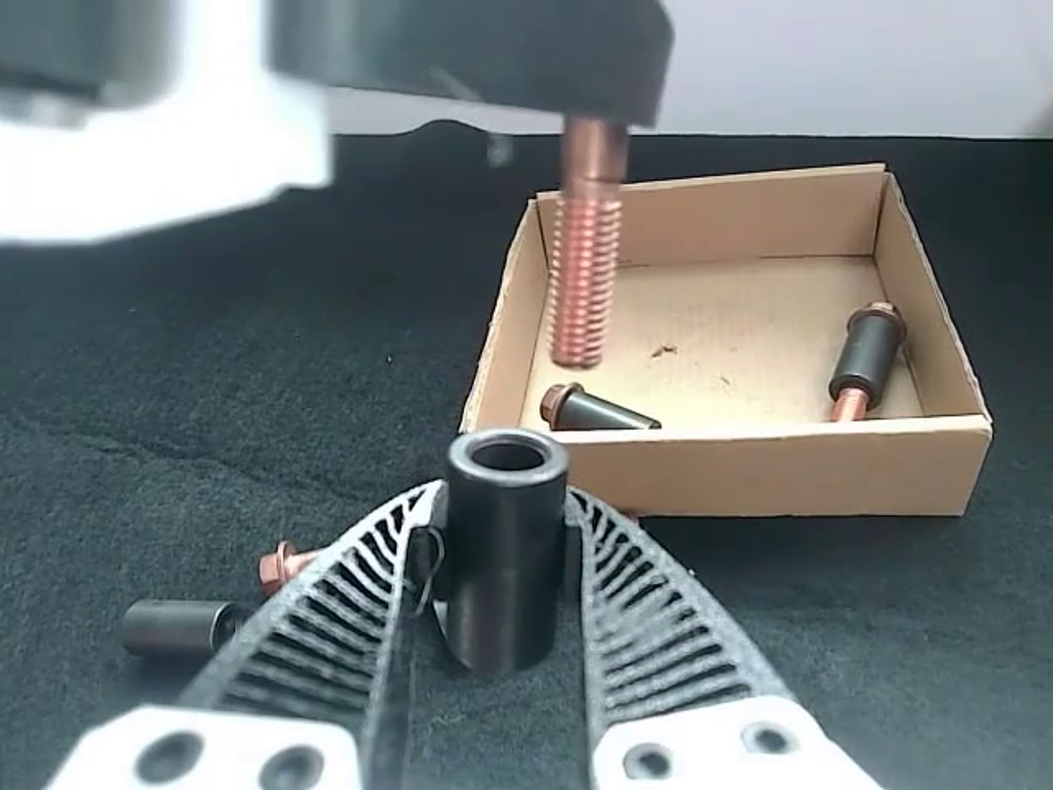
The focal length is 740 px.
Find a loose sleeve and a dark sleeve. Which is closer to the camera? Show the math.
Loose sleeve: pixel (178, 626), depth ≈ 24.8 cm
Dark sleeve: pixel (502, 568), depth ≈ 11.8 cm
Comparison: 11.8 < 24.8
Closer to the camera: dark sleeve
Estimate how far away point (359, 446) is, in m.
0.321
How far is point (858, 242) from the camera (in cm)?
33.4
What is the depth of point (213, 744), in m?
0.073
